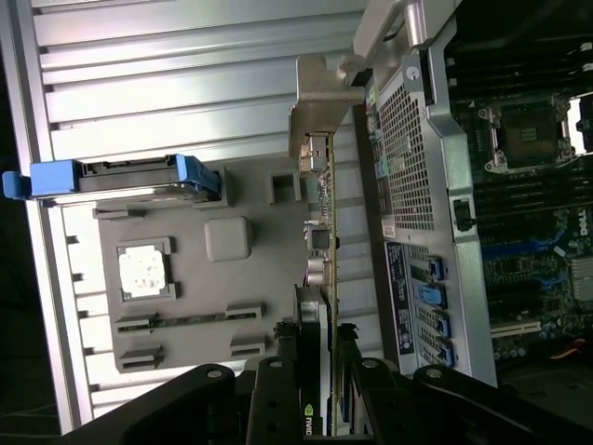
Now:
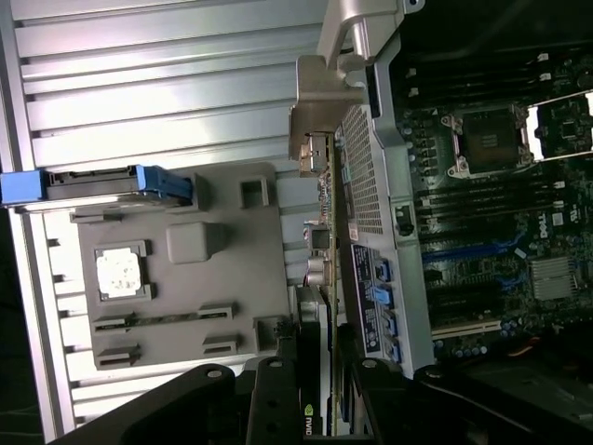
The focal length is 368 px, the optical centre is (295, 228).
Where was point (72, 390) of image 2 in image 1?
[91, 393]
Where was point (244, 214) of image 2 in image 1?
[274, 210]
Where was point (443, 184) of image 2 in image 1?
[480, 180]
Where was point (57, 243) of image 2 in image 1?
[75, 240]
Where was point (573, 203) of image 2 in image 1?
out of view
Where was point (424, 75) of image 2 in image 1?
[461, 66]
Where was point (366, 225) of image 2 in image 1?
[408, 221]
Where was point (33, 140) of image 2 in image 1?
[51, 132]
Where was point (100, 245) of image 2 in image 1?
[122, 242]
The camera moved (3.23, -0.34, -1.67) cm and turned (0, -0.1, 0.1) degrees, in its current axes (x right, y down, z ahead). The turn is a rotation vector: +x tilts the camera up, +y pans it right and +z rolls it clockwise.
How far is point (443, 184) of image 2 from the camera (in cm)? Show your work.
In image 1: (480, 180)
Lens distortion: small
With the camera's turn undone = (480, 180) rotated by (0, 0.1, -0.1) degrees = (481, 180)
Disparity in x = 481 - 443 = 38 px
Pixels from centre = 481 - 295 = 186 px
Depth = (focal length × move right - pixels from centre × move ahead) / disparity = (368 × 3.23 - 186 × (-1.67)) / 38 = (1188.64 - (-310.62)) / 38 = 1499.26 / 38 = 39.5 cm
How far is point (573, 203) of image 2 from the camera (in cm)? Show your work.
In image 1: out of view, so can't triangulate
Estimated depth ≈ 40.2 cm
